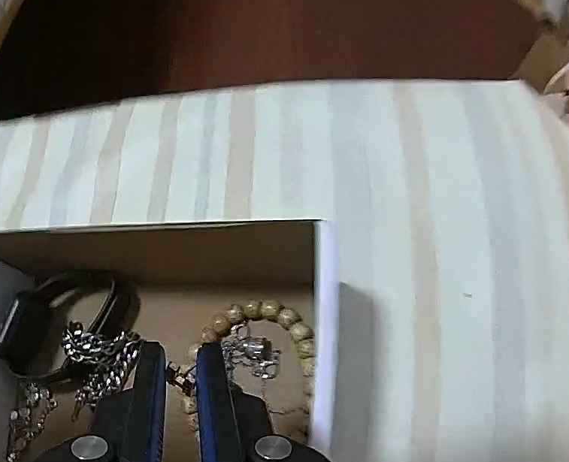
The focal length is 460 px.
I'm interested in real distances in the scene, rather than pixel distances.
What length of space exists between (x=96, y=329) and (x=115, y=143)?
124 mm

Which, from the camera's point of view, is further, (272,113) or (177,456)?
(272,113)

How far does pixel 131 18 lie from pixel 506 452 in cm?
110.6

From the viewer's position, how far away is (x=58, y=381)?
210 mm

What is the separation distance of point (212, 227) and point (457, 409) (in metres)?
0.14

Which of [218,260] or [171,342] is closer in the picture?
[218,260]

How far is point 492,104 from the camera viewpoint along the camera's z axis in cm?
23.9

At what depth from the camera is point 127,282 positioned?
0.741ft

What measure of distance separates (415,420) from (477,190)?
0.11m

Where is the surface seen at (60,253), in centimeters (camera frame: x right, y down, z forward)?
(-10.3, 1.0, 19.7)

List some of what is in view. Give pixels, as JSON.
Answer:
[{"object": "silver chain", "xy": [101, 352]}]

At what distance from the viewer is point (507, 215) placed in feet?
0.70

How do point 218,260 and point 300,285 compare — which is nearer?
point 218,260

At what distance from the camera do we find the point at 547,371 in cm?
18.6

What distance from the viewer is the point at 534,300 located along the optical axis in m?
0.20

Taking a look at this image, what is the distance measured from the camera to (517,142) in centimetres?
22.5

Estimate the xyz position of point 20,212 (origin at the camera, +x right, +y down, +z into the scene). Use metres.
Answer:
(-0.169, -0.012, 0.265)

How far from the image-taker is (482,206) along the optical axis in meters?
0.22
